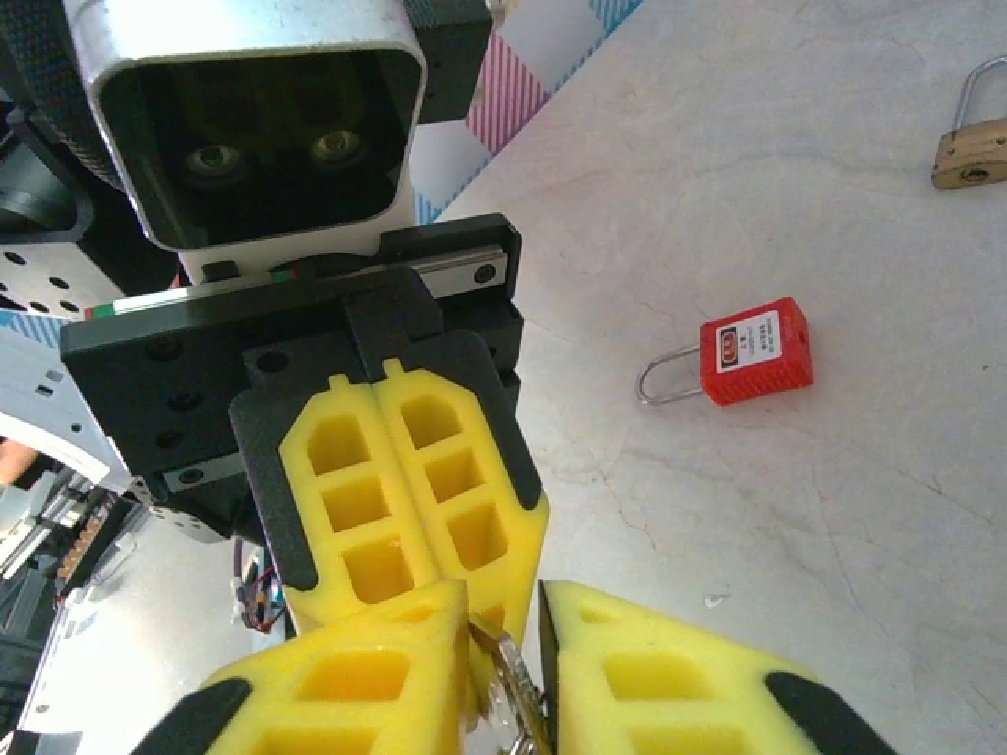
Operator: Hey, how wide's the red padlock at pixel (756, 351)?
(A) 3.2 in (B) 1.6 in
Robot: (B) 1.6 in
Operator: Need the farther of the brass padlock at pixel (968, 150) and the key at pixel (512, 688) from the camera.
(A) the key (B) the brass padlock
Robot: (B) the brass padlock
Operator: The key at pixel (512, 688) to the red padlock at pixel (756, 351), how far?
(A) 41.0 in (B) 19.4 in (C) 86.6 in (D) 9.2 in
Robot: (D) 9.2 in
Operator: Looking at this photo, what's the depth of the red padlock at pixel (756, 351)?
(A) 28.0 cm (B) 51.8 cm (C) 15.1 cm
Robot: (A) 28.0 cm
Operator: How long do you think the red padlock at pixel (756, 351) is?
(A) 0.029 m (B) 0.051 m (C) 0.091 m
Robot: (C) 0.091 m
